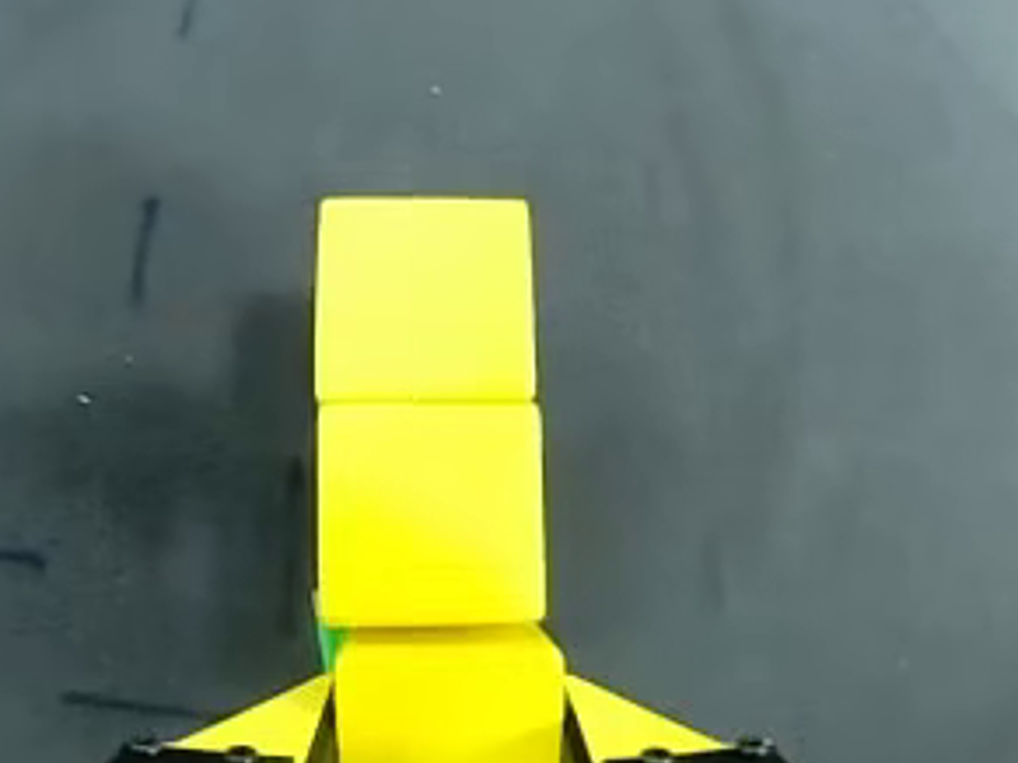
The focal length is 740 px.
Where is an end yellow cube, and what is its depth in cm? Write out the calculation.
Position in the image: (432, 488)
Edges: (320, 514), (540, 514)
Size in the image = 540 - 320 = 220 px
Physical size ≈ 2.9 cm
Distance = focal length * physical size / size in the image = 740 * 2.9 / 220 = 9.8 cm
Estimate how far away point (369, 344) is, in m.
0.10
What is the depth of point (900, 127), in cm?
21.9
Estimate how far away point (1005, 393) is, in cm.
20.7
